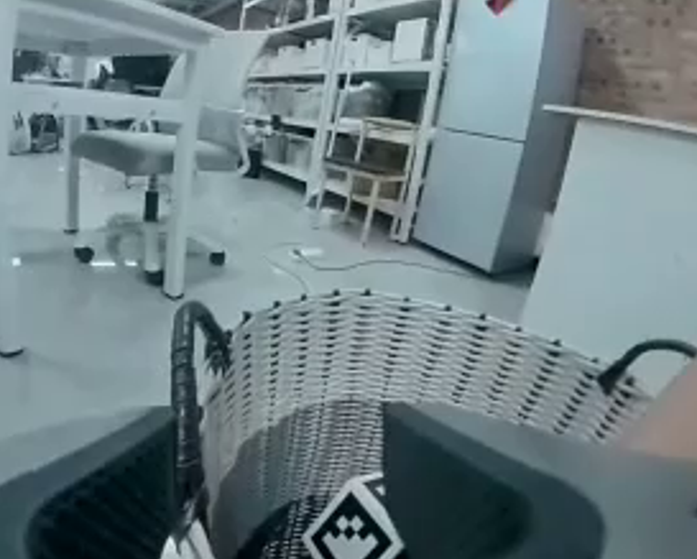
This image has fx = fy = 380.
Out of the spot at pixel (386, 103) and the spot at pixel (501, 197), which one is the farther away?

The spot at pixel (386, 103)

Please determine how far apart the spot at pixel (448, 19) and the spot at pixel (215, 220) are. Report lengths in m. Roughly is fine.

Around 1.7 m

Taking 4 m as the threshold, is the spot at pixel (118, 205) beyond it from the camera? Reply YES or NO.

NO

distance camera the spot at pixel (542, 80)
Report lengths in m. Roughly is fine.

Around 1.6 m

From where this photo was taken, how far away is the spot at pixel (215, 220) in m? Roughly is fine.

Around 2.0 m

